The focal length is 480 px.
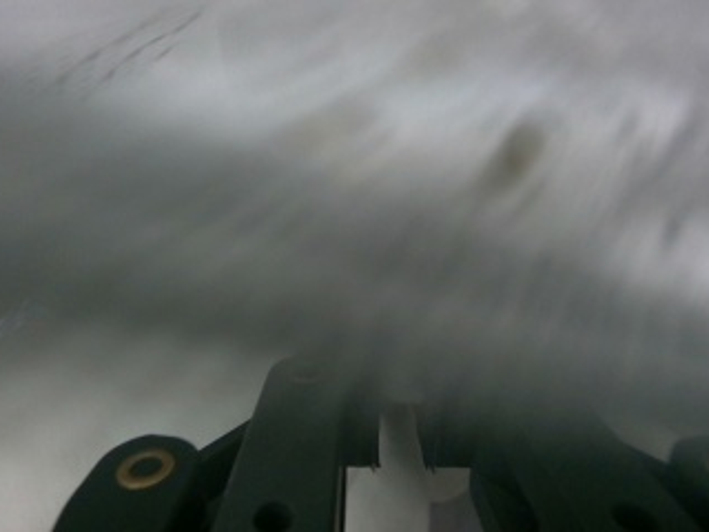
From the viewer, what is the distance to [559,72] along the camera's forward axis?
0.233 metres

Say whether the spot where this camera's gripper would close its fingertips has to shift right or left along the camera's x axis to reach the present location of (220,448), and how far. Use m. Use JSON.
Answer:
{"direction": "left", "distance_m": 0.025}

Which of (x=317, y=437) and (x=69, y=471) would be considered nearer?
(x=317, y=437)

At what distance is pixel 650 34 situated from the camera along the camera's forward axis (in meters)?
0.252

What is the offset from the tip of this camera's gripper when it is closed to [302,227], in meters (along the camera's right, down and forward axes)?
(-0.026, -0.021, 0.065)

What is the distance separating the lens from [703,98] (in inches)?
8.53

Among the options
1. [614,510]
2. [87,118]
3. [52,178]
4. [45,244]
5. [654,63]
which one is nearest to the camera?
[614,510]

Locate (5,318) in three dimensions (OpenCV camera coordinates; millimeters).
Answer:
(-110, 16, 149)

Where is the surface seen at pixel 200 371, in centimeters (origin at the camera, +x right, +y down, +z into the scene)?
(-4.2, 2.9, 13.0)

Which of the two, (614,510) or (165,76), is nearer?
(614,510)

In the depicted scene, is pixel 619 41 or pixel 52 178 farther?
pixel 619 41

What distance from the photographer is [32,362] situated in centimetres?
13.3

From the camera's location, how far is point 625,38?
250 mm

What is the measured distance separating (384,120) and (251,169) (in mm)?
63

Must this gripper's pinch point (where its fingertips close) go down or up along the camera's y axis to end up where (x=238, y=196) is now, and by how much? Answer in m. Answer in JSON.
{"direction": "up", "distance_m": 0.034}

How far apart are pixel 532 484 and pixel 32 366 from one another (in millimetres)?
134

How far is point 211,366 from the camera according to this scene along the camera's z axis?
0.131 m

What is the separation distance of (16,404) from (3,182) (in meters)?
0.114

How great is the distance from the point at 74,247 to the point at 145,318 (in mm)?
48

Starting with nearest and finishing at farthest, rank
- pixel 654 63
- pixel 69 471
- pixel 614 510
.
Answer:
1. pixel 614 510
2. pixel 69 471
3. pixel 654 63

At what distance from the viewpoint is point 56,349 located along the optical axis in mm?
137

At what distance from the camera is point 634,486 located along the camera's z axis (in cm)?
5.2

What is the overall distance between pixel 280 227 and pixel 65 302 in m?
0.075

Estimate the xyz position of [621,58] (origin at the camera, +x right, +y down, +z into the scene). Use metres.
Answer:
(0.132, -0.102, 0.238)

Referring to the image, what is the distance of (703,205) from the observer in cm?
17.9

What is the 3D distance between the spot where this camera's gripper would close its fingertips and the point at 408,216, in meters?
0.074

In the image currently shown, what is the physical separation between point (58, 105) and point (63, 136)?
0.075 ft
